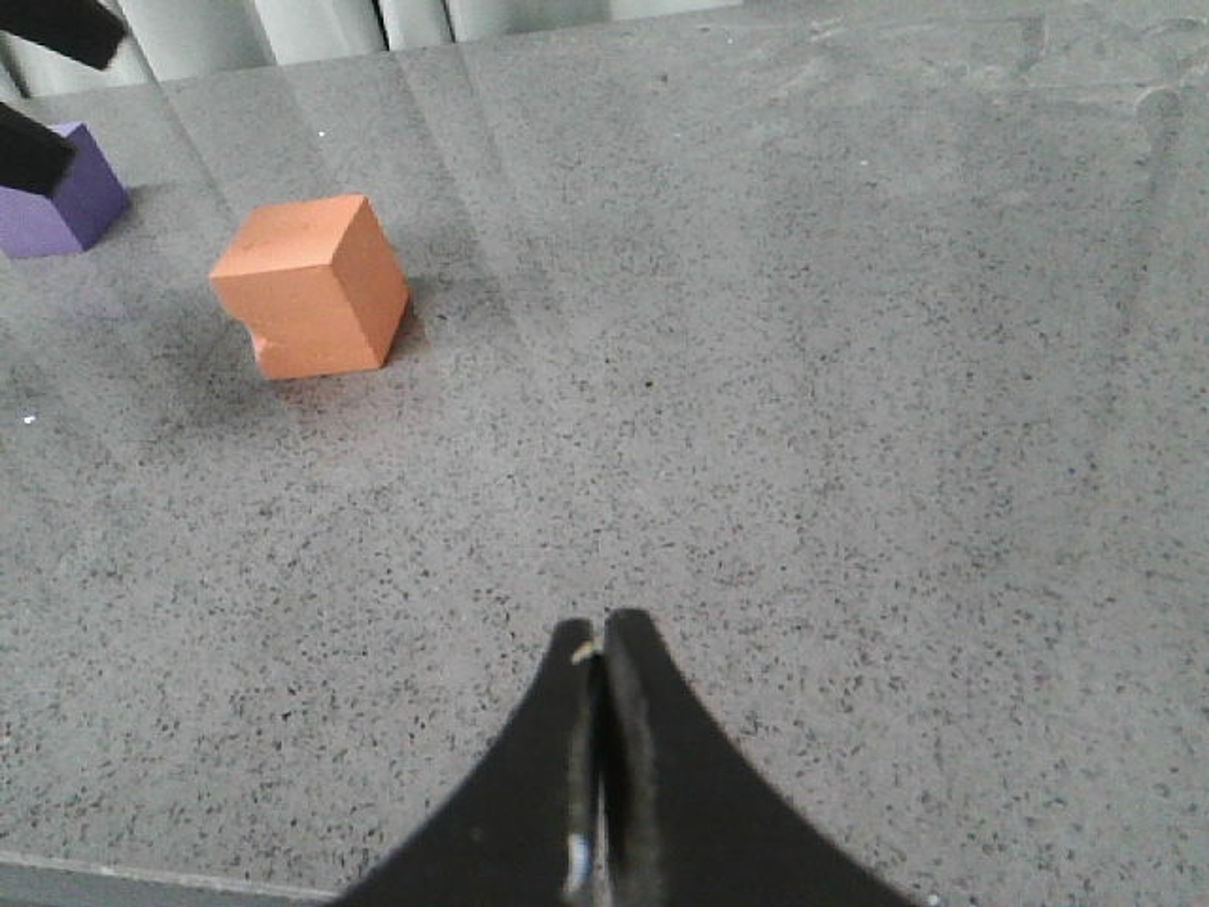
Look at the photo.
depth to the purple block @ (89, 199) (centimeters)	59.8
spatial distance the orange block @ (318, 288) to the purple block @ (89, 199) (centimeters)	28.5
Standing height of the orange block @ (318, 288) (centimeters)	6.1
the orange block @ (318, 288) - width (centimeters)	8.8
